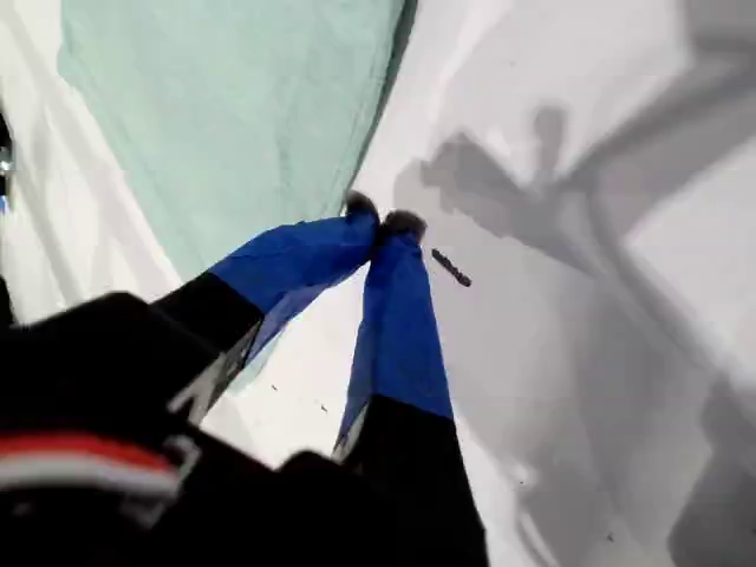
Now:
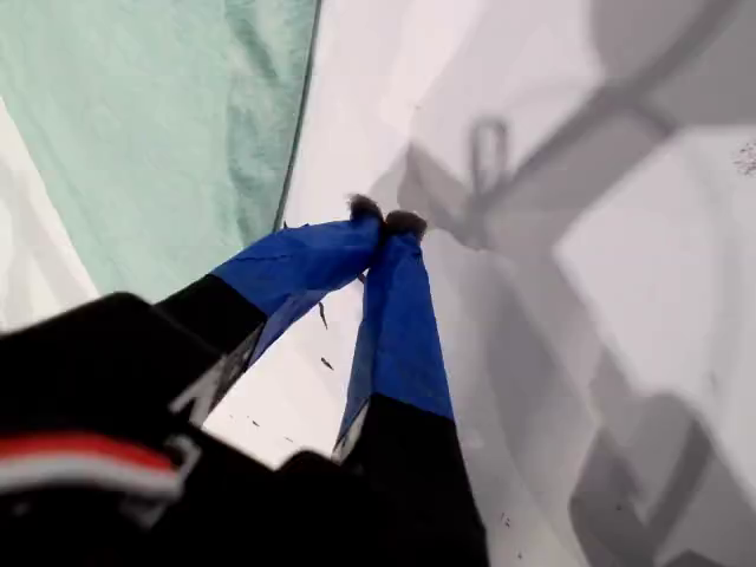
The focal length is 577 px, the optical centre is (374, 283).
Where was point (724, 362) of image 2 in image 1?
out of view
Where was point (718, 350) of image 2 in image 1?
out of view
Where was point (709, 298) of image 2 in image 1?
out of view
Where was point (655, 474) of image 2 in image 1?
out of view
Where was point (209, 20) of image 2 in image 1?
out of view
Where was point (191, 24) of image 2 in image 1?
out of view
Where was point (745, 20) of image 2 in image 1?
out of view
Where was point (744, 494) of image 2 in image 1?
out of view
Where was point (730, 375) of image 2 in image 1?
out of view
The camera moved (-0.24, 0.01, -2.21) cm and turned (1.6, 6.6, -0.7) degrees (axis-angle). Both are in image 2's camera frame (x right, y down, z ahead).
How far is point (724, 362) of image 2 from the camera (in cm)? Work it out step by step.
In image 1: out of view, so can't triangulate
Estimated depth ≈ 13.7 cm
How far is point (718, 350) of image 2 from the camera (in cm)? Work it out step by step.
In image 1: out of view, so can't triangulate
Estimated depth ≈ 13.7 cm
